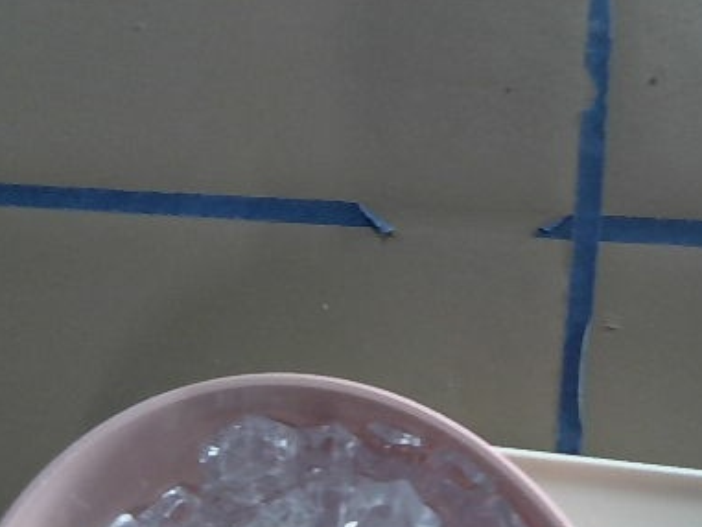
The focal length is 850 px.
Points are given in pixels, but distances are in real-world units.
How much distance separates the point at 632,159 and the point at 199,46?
0.188 meters

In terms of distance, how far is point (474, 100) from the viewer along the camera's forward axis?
1.115 feet

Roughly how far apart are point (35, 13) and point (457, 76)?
19.4 cm

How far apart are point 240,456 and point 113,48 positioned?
0.199 m

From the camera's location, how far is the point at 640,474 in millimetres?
297

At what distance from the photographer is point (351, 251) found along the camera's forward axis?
345mm

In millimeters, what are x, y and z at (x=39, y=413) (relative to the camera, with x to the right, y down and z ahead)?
(-131, 64, 372)

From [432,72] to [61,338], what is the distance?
191 mm

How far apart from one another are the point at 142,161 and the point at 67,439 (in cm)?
12.1

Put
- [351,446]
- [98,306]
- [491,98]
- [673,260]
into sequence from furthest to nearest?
[98,306] → [491,98] → [673,260] → [351,446]

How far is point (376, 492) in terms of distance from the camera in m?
0.266

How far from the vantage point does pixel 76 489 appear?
264 millimetres

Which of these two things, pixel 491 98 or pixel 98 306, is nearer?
pixel 491 98

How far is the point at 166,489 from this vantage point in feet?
0.954

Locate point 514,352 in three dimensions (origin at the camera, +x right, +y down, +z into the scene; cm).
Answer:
(6.3, 3.4, 32.1)

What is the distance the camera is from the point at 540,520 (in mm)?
248

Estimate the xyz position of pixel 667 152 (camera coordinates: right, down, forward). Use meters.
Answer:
(0.120, -0.043, 0.316)

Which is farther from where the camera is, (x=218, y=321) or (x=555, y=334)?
(x=218, y=321)

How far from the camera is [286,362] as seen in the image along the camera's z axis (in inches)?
13.60

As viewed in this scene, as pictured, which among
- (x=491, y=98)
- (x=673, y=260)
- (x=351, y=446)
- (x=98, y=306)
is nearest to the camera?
(x=351, y=446)

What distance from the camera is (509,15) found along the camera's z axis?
0.341 meters

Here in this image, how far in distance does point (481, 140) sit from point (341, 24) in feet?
0.256

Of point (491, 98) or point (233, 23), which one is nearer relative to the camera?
point (491, 98)
